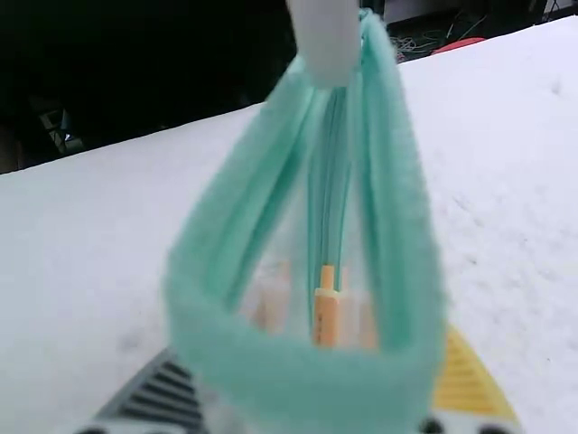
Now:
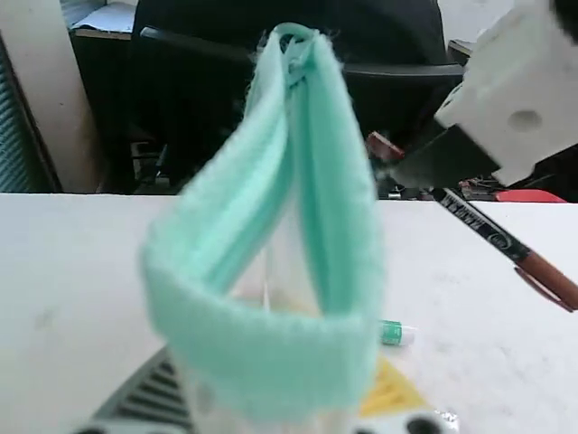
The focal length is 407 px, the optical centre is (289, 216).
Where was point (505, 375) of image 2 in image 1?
[462, 228]
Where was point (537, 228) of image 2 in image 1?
[471, 72]
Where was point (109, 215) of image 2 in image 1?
[11, 189]
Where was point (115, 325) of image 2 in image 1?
[49, 303]
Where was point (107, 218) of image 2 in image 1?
[9, 193]
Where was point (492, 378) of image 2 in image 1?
[451, 235]
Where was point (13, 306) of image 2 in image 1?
out of view
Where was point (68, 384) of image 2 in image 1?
[14, 379]
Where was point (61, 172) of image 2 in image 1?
out of view
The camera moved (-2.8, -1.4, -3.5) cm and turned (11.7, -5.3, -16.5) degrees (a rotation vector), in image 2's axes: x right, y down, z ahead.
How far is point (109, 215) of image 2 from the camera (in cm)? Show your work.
Match in image 1: (11, 189)
Lens distortion: small
Corrected for the turn = (11, 189) rotated by (-11.7, 5.3, 16.5) degrees = (71, 203)
Parallax in x = 71 - 109 = -38 px
Pixels from centre = 71 - 289 = -218 px
Depth = (focal length * move right - pixels from centre * move ahead) / parallax = (407 * (-2.8) - (-218) * (-3.5)) / (-38) = (-1139.6 - 763) / (-38) = -1902.6 / (-38) = 50.1 cm
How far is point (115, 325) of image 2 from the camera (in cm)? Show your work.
Match in image 1: (49, 303)
Lens distortion: small
Corrected for the turn = (49, 303) rotated by (-11.7, 5.3, 16.5) degrees = (61, 318)
Parallax in x = 61 - 115 = -54 px
Pixels from centre = 61 - 289 = -228 px
Depth = (focal length * move right - pixels from centre * move ahead) / parallax = (407 * (-2.8) - (-228) * (-3.5)) / (-54) = (-1139.6 - 798) / (-54) = -1937.6 / (-54) = 35.9 cm
